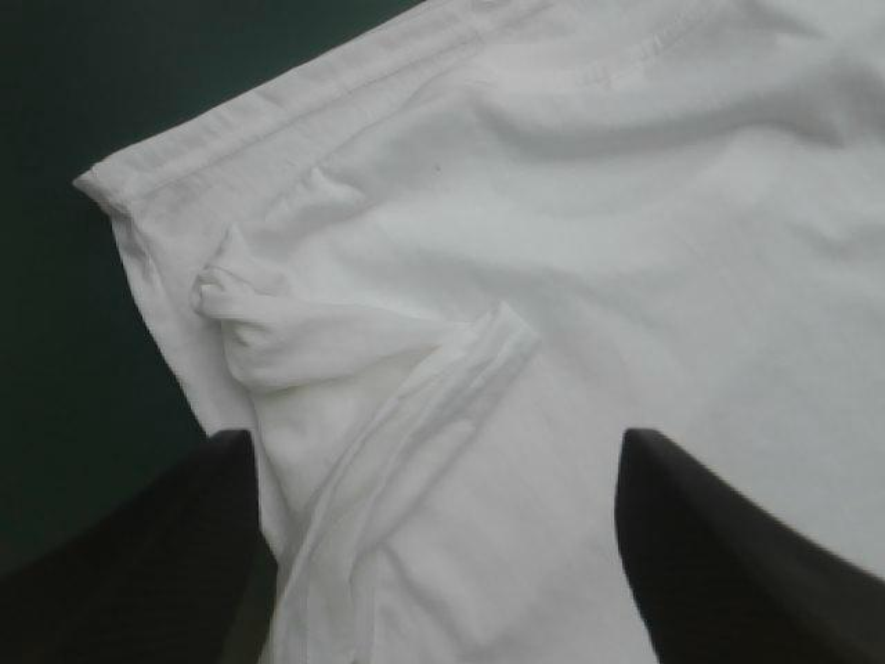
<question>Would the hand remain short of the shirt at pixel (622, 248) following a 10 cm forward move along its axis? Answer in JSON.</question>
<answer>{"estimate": true}</answer>
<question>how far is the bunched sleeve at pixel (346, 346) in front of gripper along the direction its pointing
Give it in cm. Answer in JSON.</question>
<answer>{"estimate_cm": 14}</answer>
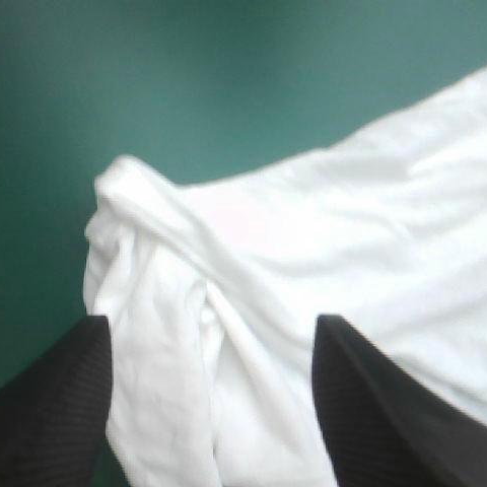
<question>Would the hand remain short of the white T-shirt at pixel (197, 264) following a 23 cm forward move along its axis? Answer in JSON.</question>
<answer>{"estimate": false}</answer>
